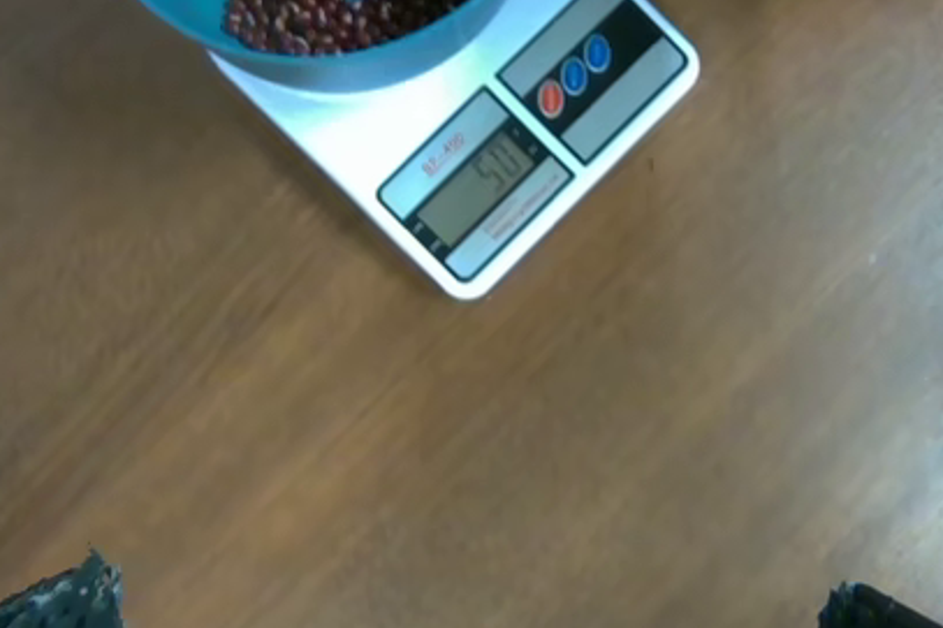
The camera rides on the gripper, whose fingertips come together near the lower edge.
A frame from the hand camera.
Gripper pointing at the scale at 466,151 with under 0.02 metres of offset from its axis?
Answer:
Yep
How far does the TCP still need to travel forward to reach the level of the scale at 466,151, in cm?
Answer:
It's 25.7 centimetres.
